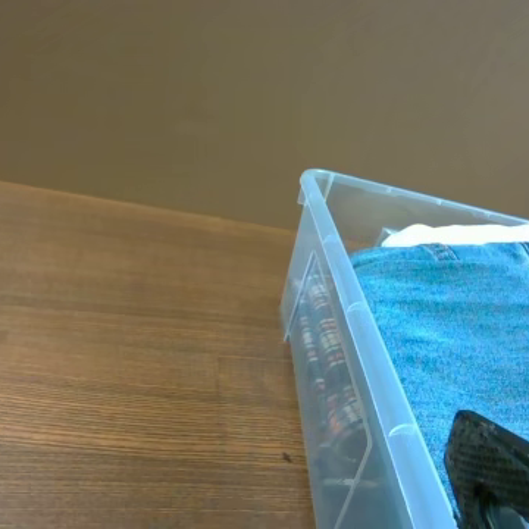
need to line up on the container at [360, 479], how much each way right 6.4 cm, down 10.9 cm
What's the approach-axis offset to the blue cloth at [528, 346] from the fingertips? about 12.4 cm
Where's the blue cloth relative to the claw, left or right? right
